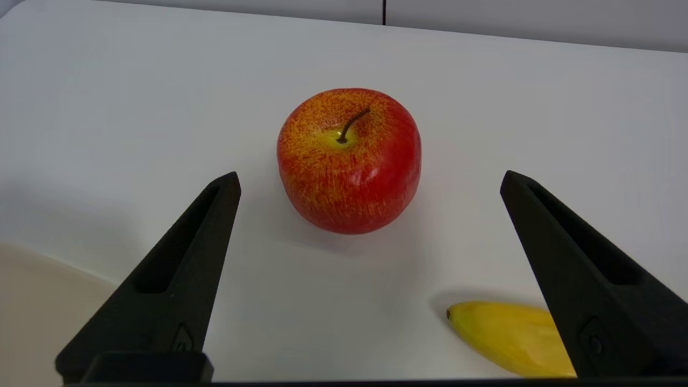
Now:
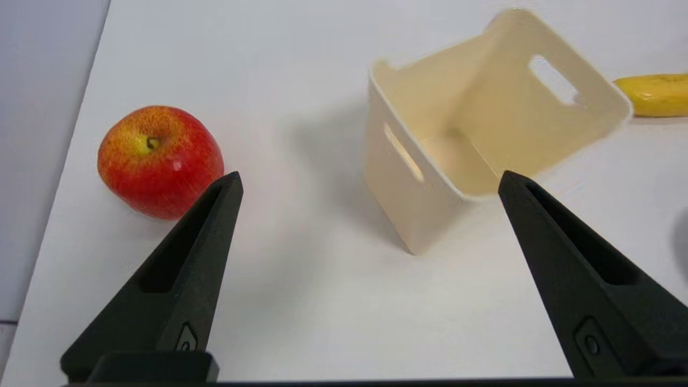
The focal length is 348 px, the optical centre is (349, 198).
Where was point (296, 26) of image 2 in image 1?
[129, 94]
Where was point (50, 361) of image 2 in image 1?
out of view
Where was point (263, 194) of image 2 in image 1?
out of view
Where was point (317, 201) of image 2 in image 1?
out of view
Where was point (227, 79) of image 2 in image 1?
[8, 146]
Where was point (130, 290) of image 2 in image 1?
on the gripper
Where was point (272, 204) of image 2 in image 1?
out of view
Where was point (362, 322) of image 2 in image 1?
out of view
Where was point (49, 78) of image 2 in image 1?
out of view
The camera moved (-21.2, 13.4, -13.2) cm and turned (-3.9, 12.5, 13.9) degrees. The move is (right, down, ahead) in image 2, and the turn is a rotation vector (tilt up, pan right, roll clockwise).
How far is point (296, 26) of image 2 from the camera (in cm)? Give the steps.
Match in image 1: (129, 94)
Lens distortion: small
With the camera's turn undone = (129, 94) rotated by (3.9, -12.5, -13.9) degrees = (-31, 123)
Parallax in x = -31 − 296 = -327 px
Pixels from centre = -31 − 349 = -380 px
Depth = (focal length × move right − pixels from centre × move ahead) / parallax = (348 × (-21.2) − (-380) × (-13.2)) / (-327) = (-7377.6 − 5016) / (-327) = -12393.6 / (-327) = 37.9 cm
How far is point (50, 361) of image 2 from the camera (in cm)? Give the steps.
Match in image 1: out of view, so can't triangulate
Depth ≈ 23.5 cm
